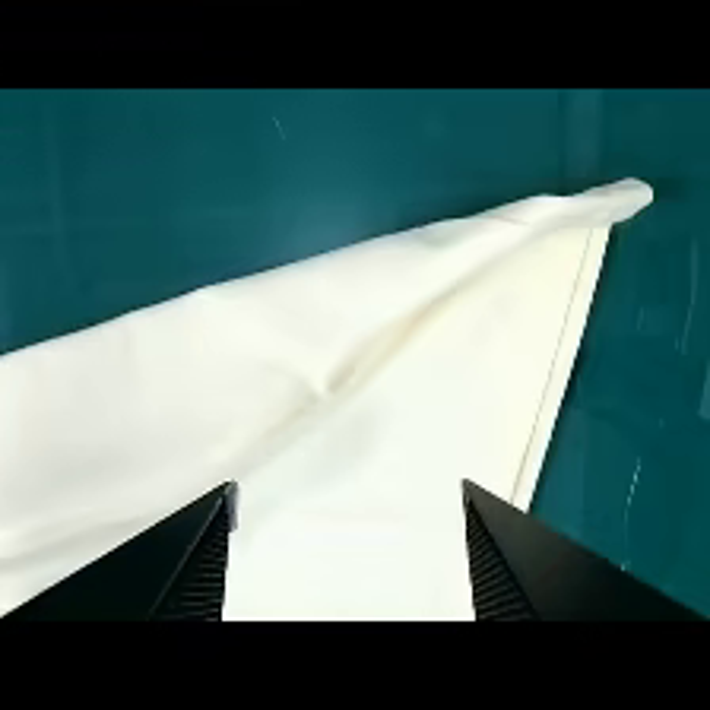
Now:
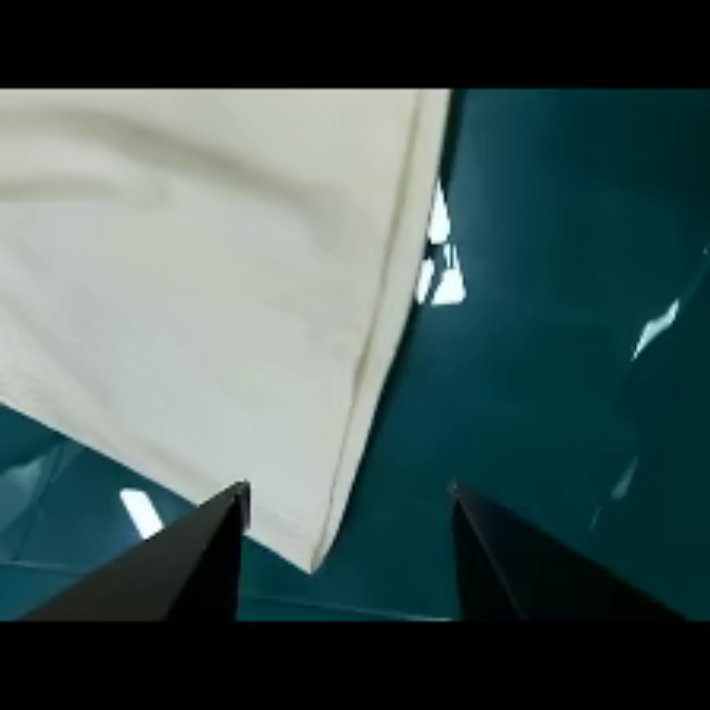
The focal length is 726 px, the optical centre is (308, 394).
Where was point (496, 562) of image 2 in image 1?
on the gripper
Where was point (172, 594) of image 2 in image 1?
on the gripper
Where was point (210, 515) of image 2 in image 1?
on the gripper
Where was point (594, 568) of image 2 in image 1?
on the gripper
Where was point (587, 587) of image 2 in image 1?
on the gripper
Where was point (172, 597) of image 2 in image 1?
on the gripper
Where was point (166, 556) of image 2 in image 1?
on the gripper
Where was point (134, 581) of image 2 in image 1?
on the gripper
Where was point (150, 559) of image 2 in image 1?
on the gripper
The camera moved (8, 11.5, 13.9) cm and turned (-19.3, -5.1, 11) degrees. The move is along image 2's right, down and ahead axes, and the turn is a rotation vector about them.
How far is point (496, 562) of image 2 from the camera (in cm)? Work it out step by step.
Same point in image 1: it moves with the camera, so can't triangulate
Depth by eye ~ 14.6 cm
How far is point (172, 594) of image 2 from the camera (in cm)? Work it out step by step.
Same point in image 1: it moves with the camera, so can't triangulate
Depth by eye ~ 11.5 cm
